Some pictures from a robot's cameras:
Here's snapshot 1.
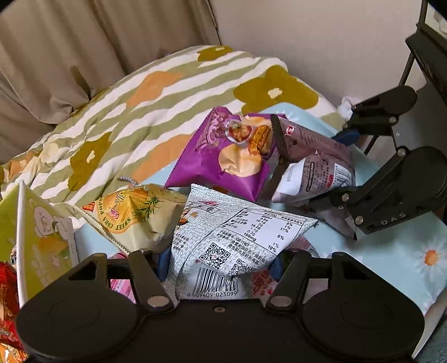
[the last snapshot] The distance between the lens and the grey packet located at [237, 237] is 11.7 cm.
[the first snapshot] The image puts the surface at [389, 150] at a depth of 60.9 cm.
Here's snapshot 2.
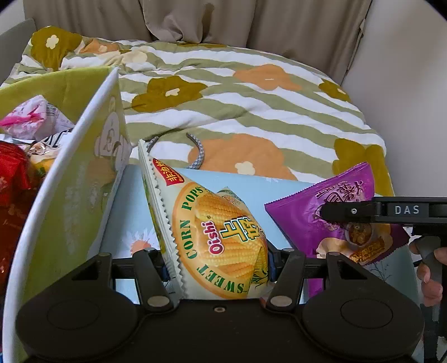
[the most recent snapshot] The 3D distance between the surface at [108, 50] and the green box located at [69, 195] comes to 102.3 cm.
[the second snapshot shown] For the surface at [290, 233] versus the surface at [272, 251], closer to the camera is the surface at [272, 251].
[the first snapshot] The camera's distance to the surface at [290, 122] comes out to 19.4 cm.
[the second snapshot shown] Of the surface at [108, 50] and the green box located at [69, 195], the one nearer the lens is the green box located at [69, 195].
